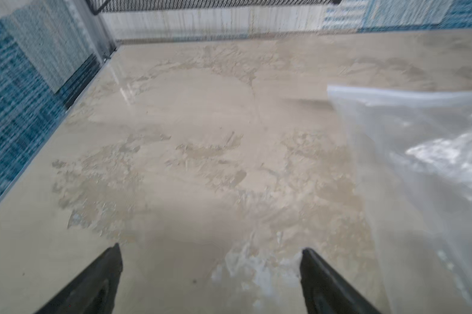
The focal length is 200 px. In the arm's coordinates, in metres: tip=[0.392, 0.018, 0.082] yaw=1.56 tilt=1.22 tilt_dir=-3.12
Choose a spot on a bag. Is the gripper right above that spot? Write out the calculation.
Bag: at (432, 173)
Spot straight below the gripper: (217, 289)
Offset right in the picture ≈ 0.193 m
Offset up in the picture ≈ 0.074 m
Picture right, in the arm's axes = (cos(yaw), sin(yaw)) = (cos(1.56), sin(1.56)) = (0.011, 1.000)
Picture up, in the arm's axes = (-sin(yaw), cos(yaw)) = (-1.000, 0.011)
Move = offset right × picture right + offset up × picture up = 0.193 × (0.011, 1.000) + 0.074 × (-1.000, 0.011) = (-0.072, 0.194) m
Target = tip + move = (0.392, 0.018) + (-0.072, 0.194) = (0.320, 0.212) m
Length of the move = √((-0.072)² + 0.194²) = 0.207 m
Lined up (within 0.02 m)? 0.207 ≥ 0.02, so no
